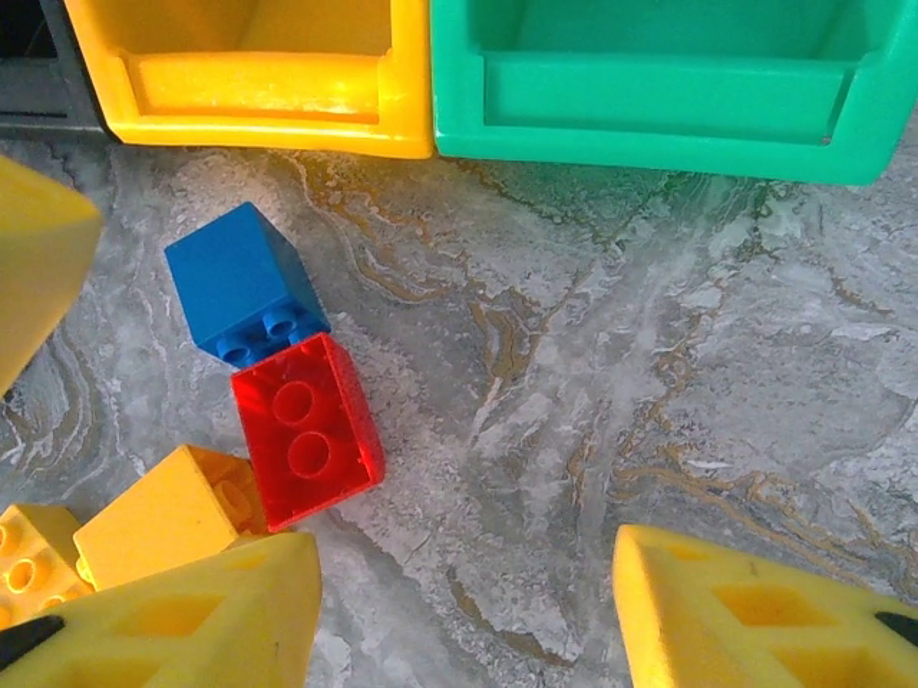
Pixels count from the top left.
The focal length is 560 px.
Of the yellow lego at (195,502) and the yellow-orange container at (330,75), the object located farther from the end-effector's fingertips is the yellow-orange container.
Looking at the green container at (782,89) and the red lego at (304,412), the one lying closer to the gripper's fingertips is the red lego.
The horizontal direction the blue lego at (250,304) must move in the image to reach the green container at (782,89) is right.
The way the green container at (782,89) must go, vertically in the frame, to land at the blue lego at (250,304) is down.
